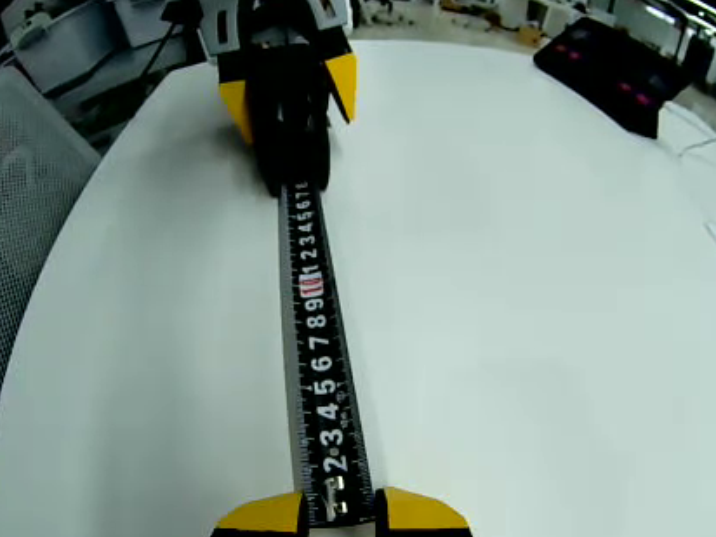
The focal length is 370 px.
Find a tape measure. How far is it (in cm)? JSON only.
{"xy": [329, 445], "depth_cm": 12.6}
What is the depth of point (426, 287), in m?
0.18
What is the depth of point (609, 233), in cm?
19.9
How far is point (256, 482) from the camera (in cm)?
13.0
